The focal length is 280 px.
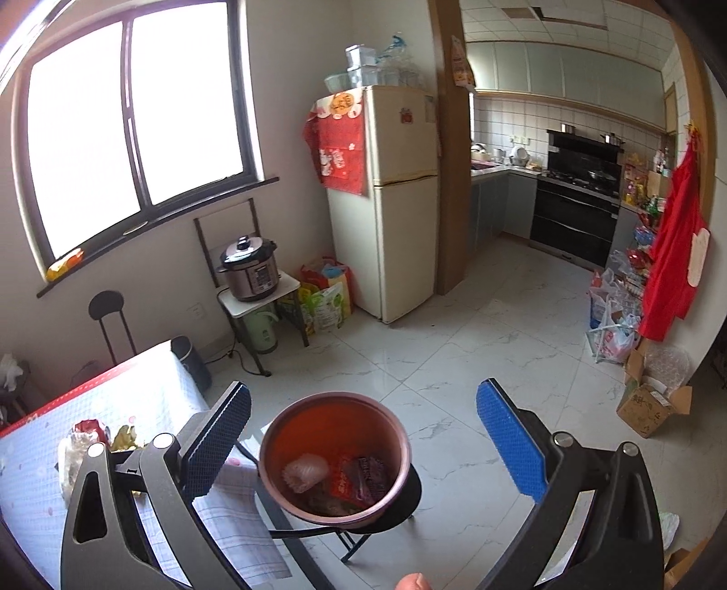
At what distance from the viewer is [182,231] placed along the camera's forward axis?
1222 millimetres

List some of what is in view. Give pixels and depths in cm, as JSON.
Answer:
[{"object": "terracotta bin", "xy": [338, 415], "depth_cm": 52.1}]

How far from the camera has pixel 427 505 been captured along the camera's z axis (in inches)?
32.96

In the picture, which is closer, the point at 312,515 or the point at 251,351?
the point at 312,515

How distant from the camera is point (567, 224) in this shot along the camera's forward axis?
2116mm

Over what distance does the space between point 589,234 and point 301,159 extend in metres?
2.597

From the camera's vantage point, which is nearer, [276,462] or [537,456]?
[537,456]

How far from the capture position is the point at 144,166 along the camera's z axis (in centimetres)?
101.1

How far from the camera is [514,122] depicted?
7.862 feet

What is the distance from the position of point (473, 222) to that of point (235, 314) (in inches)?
75.89

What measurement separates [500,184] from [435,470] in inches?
102.64

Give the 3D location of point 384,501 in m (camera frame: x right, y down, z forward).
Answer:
(0.033, 0.296, 0.337)

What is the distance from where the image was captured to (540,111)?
6.772 ft

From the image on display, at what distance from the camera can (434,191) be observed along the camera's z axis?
59.40 inches

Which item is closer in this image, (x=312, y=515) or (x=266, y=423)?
(x=312, y=515)

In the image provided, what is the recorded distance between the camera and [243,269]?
118.4cm

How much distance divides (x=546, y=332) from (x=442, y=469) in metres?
1.155

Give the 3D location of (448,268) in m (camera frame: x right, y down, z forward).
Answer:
(0.601, -0.231, 1.877)
